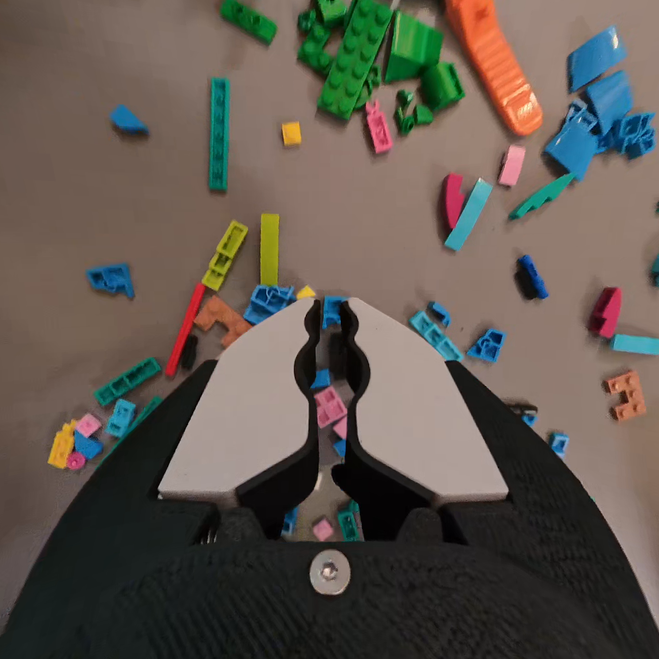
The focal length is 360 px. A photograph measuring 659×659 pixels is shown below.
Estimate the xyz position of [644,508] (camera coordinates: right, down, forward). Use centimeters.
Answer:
(17.8, 10.1, 20.1)

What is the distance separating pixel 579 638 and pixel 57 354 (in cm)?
20.9

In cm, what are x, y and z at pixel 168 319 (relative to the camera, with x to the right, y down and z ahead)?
(-7.8, -0.5, 17.4)

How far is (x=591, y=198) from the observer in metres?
0.177

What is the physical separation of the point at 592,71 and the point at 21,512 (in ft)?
1.145

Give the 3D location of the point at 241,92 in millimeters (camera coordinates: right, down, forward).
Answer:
(-40, -109, 162)

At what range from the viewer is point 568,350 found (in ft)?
0.613

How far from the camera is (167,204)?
167mm

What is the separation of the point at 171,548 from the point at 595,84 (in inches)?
9.31

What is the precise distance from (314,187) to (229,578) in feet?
0.518

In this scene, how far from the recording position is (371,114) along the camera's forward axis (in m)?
0.162

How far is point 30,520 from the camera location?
18.4 cm

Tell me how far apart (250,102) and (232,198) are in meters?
0.044

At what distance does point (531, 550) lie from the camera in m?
0.056

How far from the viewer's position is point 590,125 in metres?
0.167

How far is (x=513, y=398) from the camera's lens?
0.619ft

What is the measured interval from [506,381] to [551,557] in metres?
0.145

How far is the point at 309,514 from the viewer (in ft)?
0.625
